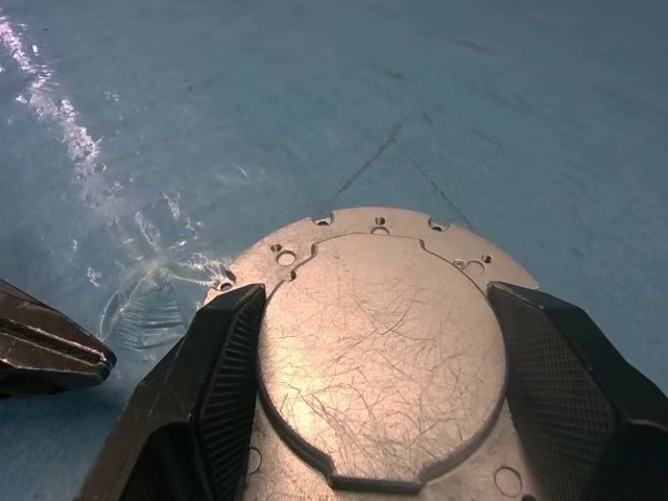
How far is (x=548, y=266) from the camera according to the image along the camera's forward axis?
161 mm

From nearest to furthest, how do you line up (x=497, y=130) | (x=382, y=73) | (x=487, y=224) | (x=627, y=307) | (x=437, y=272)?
1. (x=437, y=272)
2. (x=627, y=307)
3. (x=487, y=224)
4. (x=497, y=130)
5. (x=382, y=73)

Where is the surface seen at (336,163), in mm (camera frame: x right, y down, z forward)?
(3, -42, 199)

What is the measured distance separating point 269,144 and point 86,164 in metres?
0.091

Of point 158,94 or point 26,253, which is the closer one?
point 26,253

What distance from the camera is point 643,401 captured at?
61mm

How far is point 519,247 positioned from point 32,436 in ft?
0.597

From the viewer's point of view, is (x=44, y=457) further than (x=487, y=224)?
No

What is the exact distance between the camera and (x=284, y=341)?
94mm

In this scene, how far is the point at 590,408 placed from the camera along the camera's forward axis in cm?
6.5

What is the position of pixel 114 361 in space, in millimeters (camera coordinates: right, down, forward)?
(-59, 30, 113)

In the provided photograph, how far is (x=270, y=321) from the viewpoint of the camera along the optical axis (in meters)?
0.098

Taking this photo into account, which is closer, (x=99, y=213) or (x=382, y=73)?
(x=99, y=213)

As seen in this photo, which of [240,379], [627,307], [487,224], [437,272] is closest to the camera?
[240,379]

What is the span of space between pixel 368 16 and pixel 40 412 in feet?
0.981

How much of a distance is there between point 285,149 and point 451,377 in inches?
5.90

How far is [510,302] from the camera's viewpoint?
0.094 meters

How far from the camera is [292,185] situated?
0.191 m

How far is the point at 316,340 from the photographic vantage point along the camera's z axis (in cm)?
9.4

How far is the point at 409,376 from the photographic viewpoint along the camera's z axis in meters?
0.087

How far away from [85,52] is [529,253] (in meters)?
0.298

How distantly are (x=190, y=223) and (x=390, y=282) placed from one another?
0.108 meters

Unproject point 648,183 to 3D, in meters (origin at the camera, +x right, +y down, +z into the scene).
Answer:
(0.146, -0.031, 0.188)
